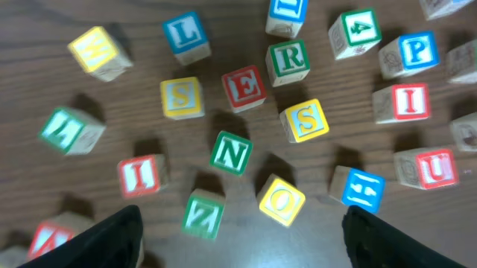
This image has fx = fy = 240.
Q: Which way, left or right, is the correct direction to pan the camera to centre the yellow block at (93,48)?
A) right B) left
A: B)
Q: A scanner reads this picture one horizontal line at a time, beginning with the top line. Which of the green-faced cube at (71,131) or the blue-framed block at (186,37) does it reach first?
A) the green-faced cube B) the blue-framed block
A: B)
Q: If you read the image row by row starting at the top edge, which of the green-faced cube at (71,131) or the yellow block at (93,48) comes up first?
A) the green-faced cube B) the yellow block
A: B)
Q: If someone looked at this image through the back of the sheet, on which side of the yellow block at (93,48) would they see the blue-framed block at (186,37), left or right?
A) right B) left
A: B)
